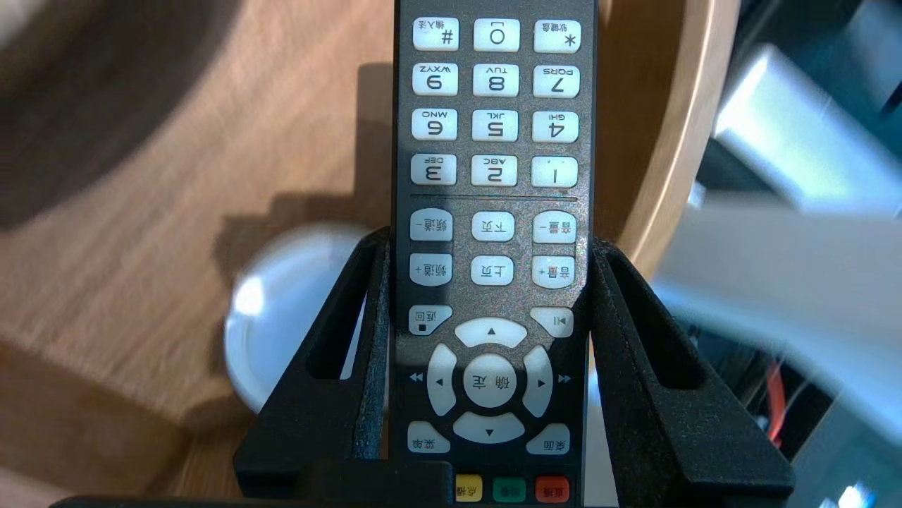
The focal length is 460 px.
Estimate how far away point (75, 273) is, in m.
0.193
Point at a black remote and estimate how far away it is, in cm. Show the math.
Position in the image: (492, 212)
Endpoints: (393, 250), (588, 253)
Size in pixels = √((588 - 393)² + (253 - 250)²) = 195 px
True size ≈ 3.6 cm
Depth = focal length × true size / size in pixels = 460 × 3.6 / 195 = 8.5 cm
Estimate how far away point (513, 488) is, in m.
0.086
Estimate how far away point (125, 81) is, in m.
0.184
